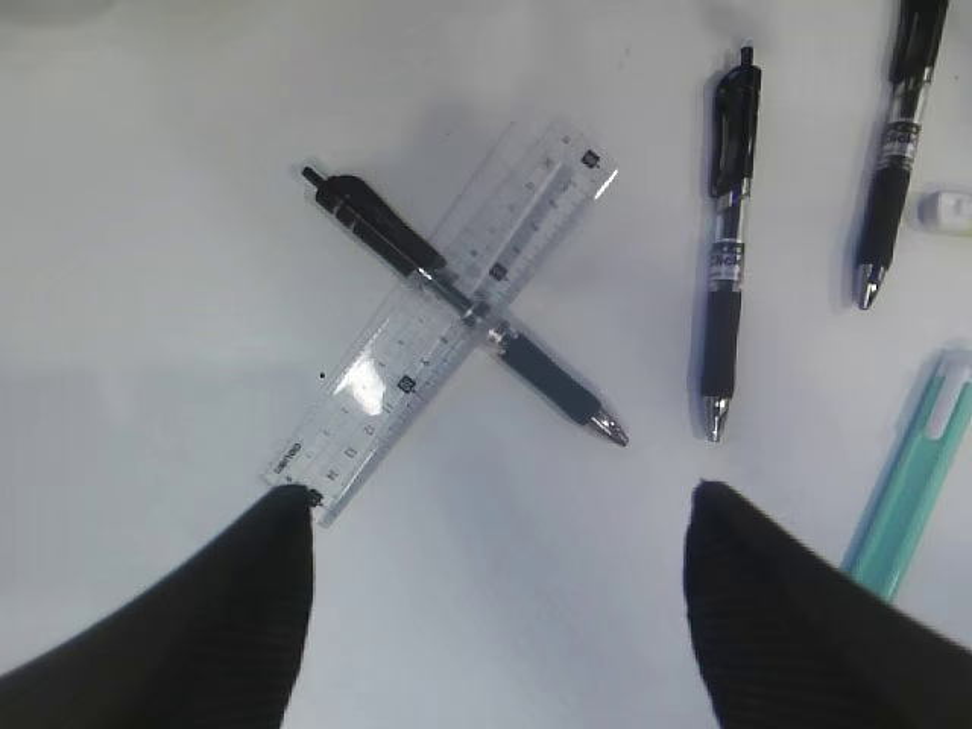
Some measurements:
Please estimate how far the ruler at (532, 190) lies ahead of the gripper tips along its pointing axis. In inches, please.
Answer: I'd say 6.4 inches.
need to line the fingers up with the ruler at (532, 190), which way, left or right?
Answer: Right, judging by the image.
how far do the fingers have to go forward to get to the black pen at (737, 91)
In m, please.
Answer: That'd be 0.190 meters.
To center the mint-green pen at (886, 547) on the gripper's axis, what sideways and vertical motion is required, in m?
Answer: In the gripper's own frame, pointing the fingers straight at the mint-green pen at (886, 547) calls for a shift of 0.138 meters right and 0.092 meters down.
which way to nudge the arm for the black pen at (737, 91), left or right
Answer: That's right.
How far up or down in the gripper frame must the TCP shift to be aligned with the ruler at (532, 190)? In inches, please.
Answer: The TCP, moving up or down in the end effector's frame to center on the ruler at (532, 190), needs to go 1.1 inches up.
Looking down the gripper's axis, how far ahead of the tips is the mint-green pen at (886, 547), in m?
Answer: That'd be 0.123 meters.
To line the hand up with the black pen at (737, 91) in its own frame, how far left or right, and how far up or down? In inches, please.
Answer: In the gripper's own frame, pointing the fingers straight at the black pen at (737, 91) calls for a shift of 3.5 inches right and 2.3 inches up.
